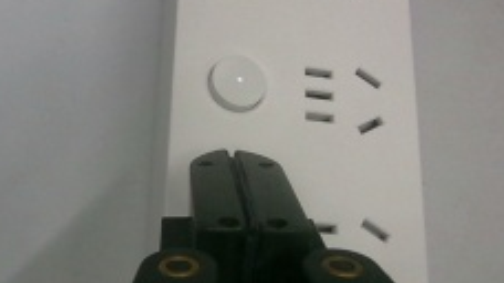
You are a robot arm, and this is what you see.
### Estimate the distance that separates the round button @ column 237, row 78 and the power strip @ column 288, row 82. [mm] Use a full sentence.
As the crow flies, the round button @ column 237, row 78 to the power strip @ column 288, row 82 is 14 millimetres.

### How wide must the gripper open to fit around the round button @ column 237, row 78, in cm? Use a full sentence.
The width across the round button @ column 237, row 78 works out to 1.4 centimetres.

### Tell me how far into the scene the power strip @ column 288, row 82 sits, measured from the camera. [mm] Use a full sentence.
The power strip @ column 288, row 82 appears at a camera distance of 128 millimetres.

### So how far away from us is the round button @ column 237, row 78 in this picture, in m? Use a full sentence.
The round button @ column 237, row 78 sits 0.124 metres from the camera.

